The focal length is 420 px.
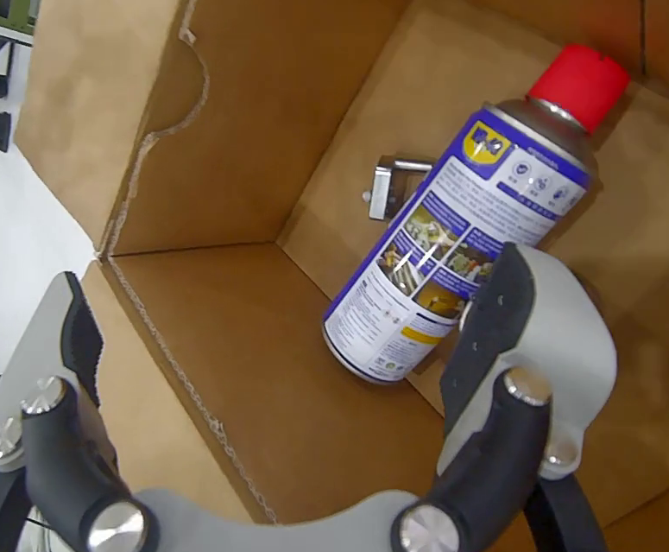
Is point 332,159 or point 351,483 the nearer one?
point 351,483

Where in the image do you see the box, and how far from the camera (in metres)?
(272, 69), 0.221 metres

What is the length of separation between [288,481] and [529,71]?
0.252 metres

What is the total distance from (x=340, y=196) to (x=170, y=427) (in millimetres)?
198

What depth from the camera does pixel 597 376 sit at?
3.11 inches

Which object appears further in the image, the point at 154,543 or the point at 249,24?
the point at 249,24

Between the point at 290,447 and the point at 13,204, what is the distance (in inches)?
110.57

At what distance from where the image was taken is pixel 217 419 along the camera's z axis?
197 millimetres

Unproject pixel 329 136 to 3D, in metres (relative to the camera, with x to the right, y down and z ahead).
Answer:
(-0.005, -0.104, 0.304)

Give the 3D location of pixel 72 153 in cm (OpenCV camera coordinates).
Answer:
(-16.1, -7.5, 23.3)

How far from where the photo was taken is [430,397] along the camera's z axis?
0.943 ft

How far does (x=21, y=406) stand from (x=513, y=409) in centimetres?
9.4

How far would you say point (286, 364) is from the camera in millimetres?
250

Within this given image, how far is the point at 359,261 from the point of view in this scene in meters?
0.311

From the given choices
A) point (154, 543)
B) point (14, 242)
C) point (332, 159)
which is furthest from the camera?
point (14, 242)

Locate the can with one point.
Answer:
(473,211)

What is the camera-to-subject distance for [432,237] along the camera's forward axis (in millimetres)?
209

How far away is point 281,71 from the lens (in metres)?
0.226

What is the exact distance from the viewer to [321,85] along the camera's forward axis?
0.256 meters
